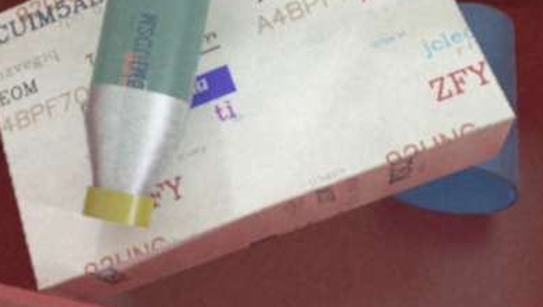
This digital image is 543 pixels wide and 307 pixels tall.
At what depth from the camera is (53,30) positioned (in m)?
0.393

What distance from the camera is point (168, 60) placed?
0.331 metres

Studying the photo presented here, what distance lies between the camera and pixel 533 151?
516 mm

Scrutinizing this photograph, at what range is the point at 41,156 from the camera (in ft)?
1.223

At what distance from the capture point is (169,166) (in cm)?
36.3

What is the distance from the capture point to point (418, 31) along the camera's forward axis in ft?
1.209

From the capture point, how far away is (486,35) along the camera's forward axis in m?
0.476
